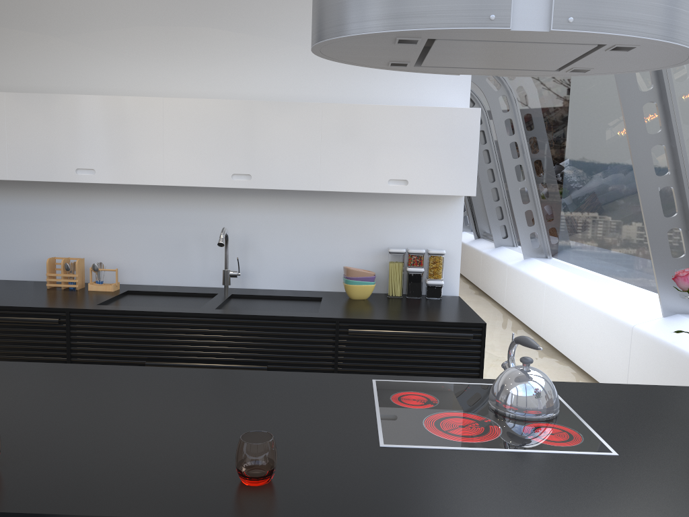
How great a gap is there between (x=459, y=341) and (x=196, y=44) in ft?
8.10

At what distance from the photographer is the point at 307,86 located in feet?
12.6

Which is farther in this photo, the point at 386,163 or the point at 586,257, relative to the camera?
the point at 586,257

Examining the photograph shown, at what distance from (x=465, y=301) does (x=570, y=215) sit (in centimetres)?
239

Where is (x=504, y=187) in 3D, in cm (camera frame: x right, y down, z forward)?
(243, -108, 906)

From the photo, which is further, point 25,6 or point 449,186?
point 25,6

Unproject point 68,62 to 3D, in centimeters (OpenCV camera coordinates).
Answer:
(-177, -125, 382)

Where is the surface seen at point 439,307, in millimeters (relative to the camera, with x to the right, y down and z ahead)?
(564, 293, 3537)

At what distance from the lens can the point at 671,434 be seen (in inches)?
69.0

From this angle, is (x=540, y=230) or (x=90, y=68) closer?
(x=90, y=68)

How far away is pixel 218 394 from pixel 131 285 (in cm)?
225

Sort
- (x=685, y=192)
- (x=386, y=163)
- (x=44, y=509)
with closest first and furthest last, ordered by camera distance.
(x=44, y=509)
(x=386, y=163)
(x=685, y=192)

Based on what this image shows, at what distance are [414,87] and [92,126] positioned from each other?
1.98 metres

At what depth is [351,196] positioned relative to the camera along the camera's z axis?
154 inches

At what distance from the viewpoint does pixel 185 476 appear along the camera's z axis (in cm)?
140

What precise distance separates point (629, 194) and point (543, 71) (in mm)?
3525

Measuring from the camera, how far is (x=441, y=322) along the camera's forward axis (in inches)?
125

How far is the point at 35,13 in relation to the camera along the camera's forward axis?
3.79 m

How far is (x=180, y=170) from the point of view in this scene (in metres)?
3.56

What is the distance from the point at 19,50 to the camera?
3820 mm

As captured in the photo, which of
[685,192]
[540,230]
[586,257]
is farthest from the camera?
[540,230]

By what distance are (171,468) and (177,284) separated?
266cm

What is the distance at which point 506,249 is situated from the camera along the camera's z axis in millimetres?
8841
